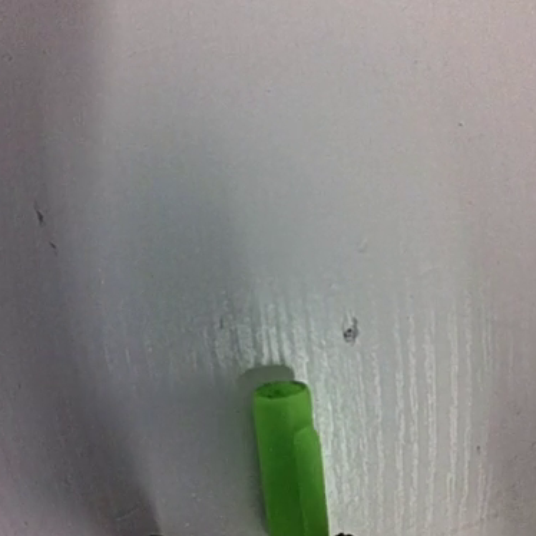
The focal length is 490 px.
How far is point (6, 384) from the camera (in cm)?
8.3
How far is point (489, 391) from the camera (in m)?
0.107
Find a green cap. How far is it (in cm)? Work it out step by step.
Pixel: (288, 440)
Edges: (261, 480), (322, 474)
Size in the image = √((322 - 261)² + (480 - 474)²) = 61 px
Real size ≈ 1.2 cm
Distance from the camera = focal length · real size / size in the image = 490 · 1.2 / 61 = 9.6 cm
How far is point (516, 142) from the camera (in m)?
0.099
